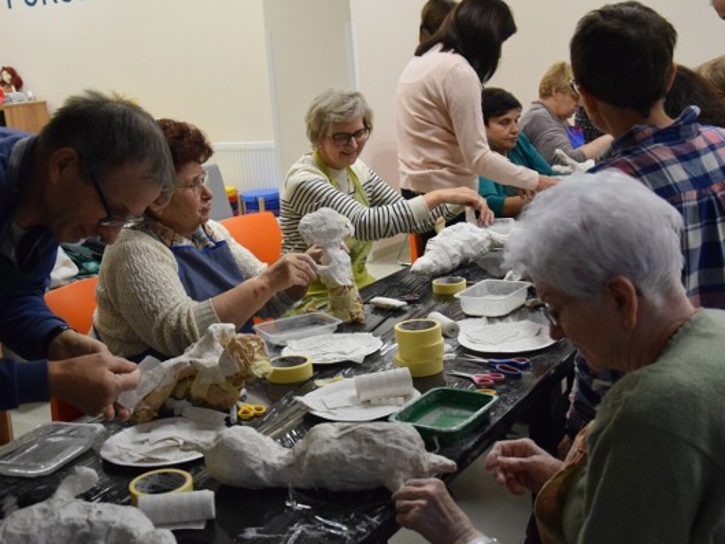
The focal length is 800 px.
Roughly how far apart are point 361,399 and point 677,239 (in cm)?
82

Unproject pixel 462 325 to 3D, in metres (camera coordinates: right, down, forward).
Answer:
(0.29, 0.16, 2.35)

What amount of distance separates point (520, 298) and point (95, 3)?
6.41 metres

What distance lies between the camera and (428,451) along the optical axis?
1.58m

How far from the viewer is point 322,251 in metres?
2.45

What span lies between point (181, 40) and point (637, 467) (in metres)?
6.84

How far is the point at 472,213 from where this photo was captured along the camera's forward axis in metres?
3.83

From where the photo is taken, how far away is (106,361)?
1.59 meters

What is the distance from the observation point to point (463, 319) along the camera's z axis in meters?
2.41

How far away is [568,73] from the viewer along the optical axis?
501 centimetres

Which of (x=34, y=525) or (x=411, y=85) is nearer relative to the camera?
(x=34, y=525)

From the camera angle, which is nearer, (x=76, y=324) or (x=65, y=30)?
(x=76, y=324)

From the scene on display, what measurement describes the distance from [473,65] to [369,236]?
1.26 m

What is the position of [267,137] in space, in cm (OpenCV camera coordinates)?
(-85, -120, 713)

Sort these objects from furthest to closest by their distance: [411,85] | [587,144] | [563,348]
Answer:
1. [587,144]
2. [411,85]
3. [563,348]

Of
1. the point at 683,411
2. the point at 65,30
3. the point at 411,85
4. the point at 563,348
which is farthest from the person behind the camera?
the point at 65,30

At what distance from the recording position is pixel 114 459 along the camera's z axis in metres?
1.60

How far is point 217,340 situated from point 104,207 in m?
0.39

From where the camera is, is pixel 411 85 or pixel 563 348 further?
pixel 411 85

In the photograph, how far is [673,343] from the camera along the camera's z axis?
3.83 feet

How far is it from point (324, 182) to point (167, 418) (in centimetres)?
146

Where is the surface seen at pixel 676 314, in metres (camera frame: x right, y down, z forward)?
(0.47, 0.06, 1.21)

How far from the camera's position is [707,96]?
2.09m
